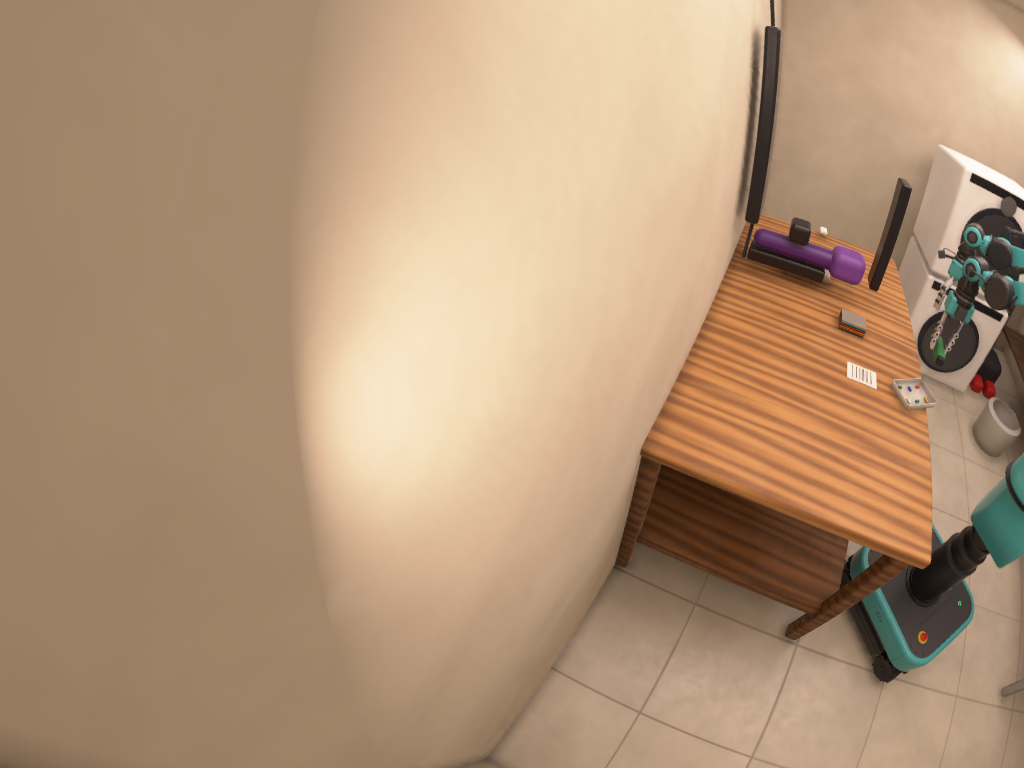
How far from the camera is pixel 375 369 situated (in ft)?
0.679

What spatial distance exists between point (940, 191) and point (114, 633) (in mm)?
3210

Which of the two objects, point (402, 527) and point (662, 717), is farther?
point (662, 717)

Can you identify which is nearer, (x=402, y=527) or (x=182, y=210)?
(x=182, y=210)

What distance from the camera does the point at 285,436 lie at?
17.2 cm

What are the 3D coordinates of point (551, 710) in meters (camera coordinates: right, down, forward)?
(0.131, 1.084, 1.186)

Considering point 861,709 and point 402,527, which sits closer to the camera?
point 402,527

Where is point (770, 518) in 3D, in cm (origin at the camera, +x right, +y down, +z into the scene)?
(89.5, 46.5, 130.1)

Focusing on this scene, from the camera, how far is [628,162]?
1.251ft

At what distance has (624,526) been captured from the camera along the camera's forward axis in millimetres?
1319

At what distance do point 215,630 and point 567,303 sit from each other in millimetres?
342

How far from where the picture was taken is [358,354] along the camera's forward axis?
19.4 centimetres

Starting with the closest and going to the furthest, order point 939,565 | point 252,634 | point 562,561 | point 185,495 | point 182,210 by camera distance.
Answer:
point 182,210, point 185,495, point 252,634, point 562,561, point 939,565

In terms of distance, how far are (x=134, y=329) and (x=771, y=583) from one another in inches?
60.93

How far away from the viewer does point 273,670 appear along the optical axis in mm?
198

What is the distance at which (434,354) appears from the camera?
0.242 m

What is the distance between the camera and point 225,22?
0.277ft

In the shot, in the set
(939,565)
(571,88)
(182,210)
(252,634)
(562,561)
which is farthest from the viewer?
(939,565)

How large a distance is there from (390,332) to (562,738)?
4.927 feet

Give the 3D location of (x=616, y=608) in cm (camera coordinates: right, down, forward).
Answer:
(37.7, 81.1, 142.6)

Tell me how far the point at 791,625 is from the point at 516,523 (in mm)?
1451

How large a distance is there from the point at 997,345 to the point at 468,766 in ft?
14.496

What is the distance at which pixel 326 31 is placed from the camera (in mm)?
115
